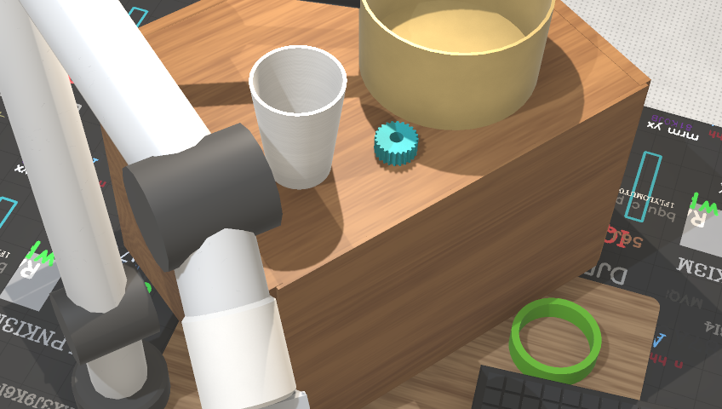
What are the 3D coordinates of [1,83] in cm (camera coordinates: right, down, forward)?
(-27.7, -9.3, 99.5)

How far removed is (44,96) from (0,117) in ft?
1.761

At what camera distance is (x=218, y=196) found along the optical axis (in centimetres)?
77.9

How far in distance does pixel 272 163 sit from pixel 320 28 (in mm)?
193

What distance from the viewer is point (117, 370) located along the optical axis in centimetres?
119.9

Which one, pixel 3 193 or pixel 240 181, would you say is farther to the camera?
pixel 3 193

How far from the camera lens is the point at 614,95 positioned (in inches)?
45.97

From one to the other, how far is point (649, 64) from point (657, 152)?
1281 millimetres

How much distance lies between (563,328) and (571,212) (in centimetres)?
14.4

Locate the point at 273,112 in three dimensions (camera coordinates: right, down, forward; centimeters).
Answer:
(-6.8, -7.1, 100.5)

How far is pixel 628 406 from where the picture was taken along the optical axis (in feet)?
4.163

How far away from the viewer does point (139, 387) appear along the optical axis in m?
1.242

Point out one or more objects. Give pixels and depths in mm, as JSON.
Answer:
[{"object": "gear", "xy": [396, 143], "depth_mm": 1103}, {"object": "cup", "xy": [298, 90], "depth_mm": 1079}]

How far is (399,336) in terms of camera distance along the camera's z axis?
122.1cm

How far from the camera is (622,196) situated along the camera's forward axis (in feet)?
4.779

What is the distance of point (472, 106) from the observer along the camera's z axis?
1112 millimetres

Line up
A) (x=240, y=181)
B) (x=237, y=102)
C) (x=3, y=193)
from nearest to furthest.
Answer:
(x=240, y=181) < (x=237, y=102) < (x=3, y=193)
